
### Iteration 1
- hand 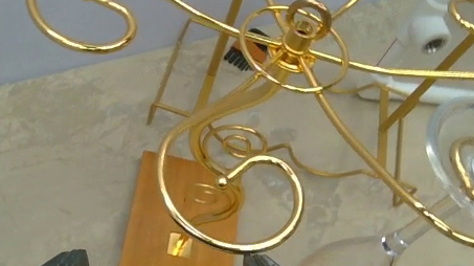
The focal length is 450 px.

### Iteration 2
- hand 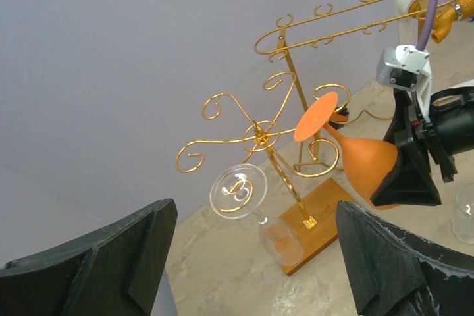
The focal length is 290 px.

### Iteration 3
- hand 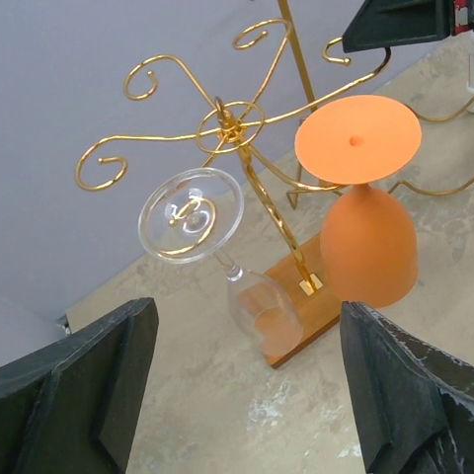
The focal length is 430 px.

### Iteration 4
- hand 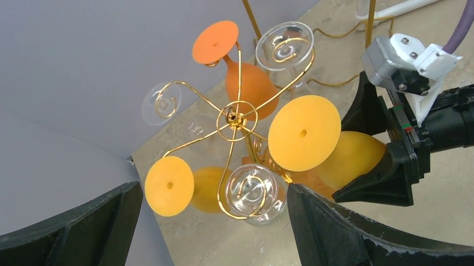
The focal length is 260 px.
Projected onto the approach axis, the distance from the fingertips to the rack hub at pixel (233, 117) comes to seven inches.
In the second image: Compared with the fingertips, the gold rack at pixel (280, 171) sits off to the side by one inch to the right.
